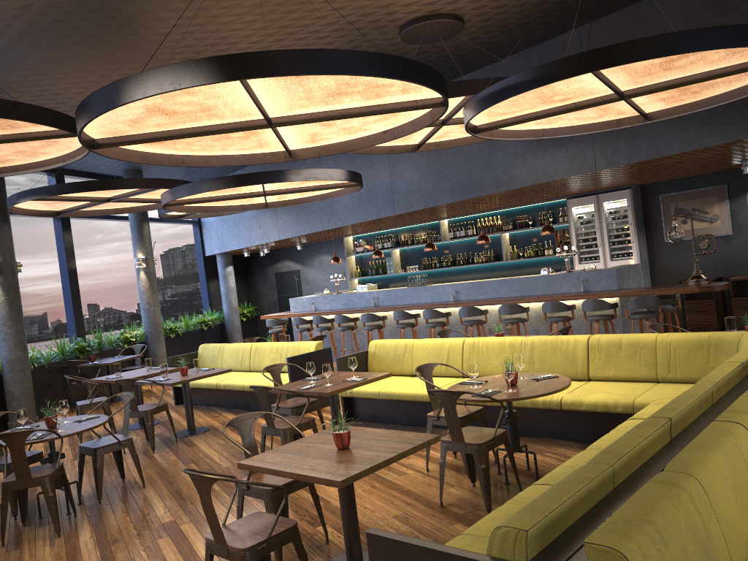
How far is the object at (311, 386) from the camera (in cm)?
635.9
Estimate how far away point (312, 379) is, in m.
6.80
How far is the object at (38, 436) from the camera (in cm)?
557.8
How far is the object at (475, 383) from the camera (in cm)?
554.5
